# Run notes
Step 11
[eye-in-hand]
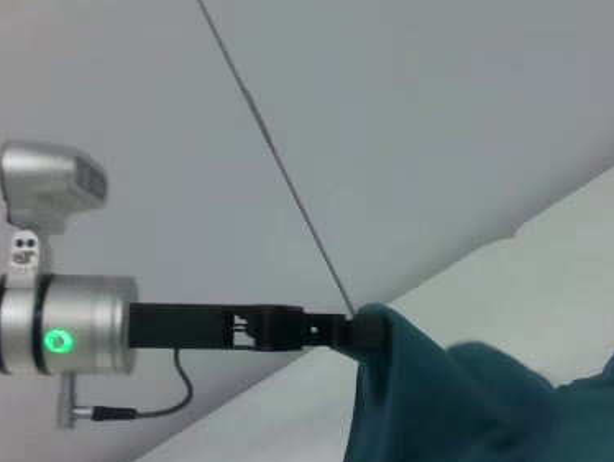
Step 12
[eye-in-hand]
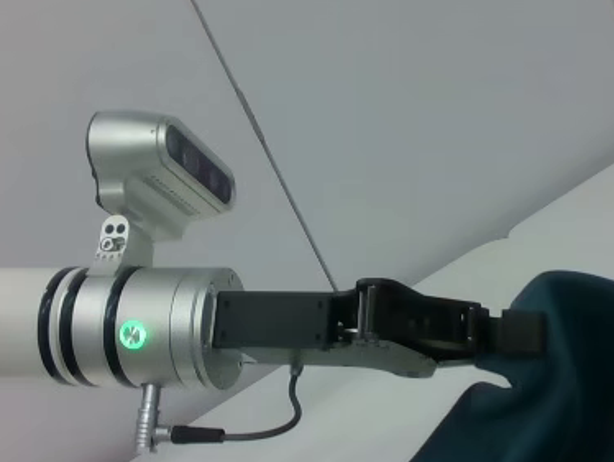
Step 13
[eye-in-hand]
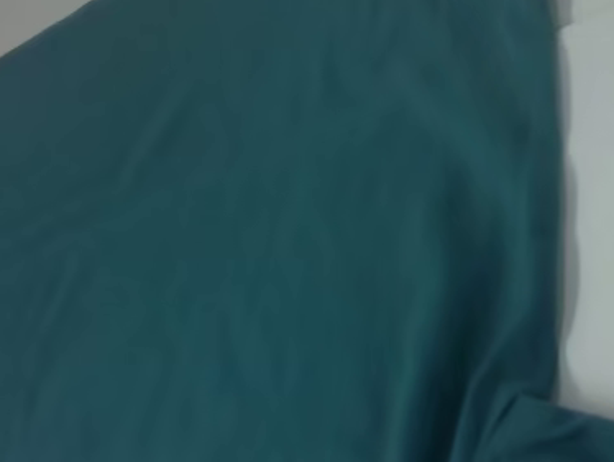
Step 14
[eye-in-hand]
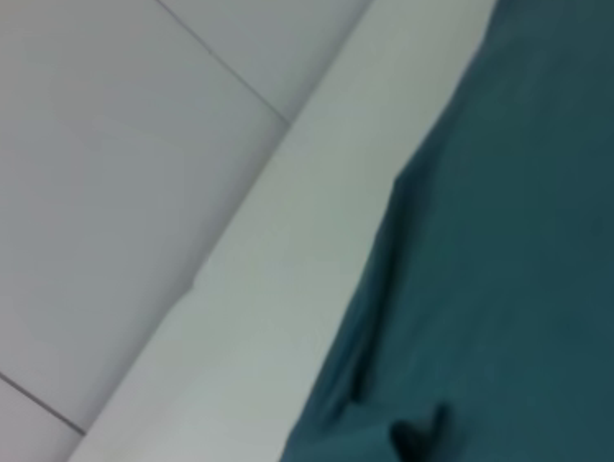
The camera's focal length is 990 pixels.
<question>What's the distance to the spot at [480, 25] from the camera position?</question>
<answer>I'd estimate 31.5 inches.</answer>
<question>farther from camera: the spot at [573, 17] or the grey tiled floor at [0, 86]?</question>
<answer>The grey tiled floor at [0, 86] sits farther back.</answer>
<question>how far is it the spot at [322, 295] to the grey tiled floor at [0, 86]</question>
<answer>Roughly 15.5 inches in a straight line.</answer>
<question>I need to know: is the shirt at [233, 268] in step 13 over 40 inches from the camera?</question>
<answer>no</answer>
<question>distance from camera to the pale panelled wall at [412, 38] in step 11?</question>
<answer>Roughly 35.6 inches.</answer>
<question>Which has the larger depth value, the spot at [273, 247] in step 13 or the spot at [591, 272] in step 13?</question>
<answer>The spot at [273, 247] in step 13 is more distant.</answer>
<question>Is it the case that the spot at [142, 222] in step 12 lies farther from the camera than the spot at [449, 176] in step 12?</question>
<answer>no</answer>
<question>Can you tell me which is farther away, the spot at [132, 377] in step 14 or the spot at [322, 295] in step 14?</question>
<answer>I'd go with the spot at [132, 377] in step 14.</answer>
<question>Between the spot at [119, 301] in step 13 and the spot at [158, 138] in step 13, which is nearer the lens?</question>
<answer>The spot at [119, 301] in step 13 is closer to the camera.</answer>
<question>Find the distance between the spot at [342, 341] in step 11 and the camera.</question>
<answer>Looks like 22.3 inches.</answer>
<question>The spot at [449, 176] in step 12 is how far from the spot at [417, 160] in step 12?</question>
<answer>I'd say 1.4 inches.</answer>
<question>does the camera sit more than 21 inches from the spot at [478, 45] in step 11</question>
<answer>yes</answer>
